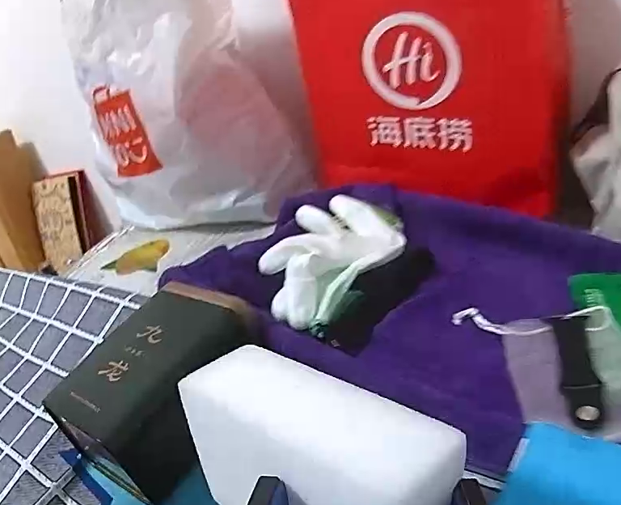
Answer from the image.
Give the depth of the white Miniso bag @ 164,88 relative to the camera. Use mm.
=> 429 mm
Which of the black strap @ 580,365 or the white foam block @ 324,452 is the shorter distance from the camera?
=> the white foam block
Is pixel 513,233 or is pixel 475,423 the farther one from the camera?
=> pixel 513,233
